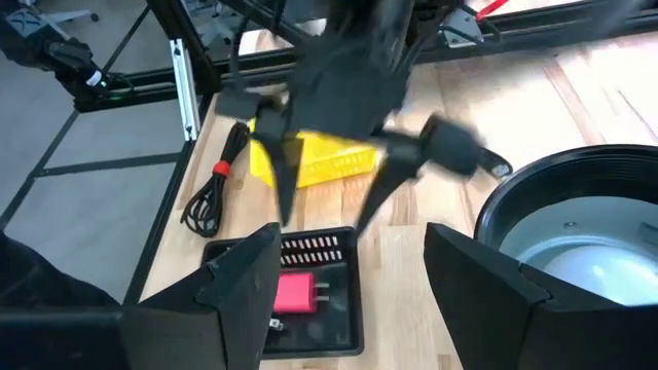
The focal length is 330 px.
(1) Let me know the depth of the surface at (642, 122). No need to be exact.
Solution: The camera sees the surface at (642, 122) at a depth of 38 centimeters.
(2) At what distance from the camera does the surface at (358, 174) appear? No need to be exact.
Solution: The distance from the camera to the surface at (358, 174) is 42 centimeters.
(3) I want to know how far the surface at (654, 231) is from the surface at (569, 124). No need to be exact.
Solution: The surface at (654, 231) and the surface at (569, 124) sit about 28 centimeters from each other.
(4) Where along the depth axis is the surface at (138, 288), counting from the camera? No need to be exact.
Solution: Relative to the camera, the surface at (138, 288) sits at a depth of 39 centimeters.
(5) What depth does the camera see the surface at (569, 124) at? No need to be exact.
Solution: The camera sees the surface at (569, 124) at a depth of 40 centimeters.
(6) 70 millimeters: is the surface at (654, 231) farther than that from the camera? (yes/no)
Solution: Yes.
